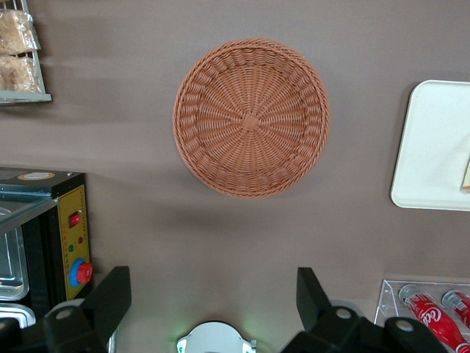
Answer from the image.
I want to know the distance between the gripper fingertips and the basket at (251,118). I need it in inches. 17.6 in
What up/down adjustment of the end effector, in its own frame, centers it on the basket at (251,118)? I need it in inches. up 4.2 in
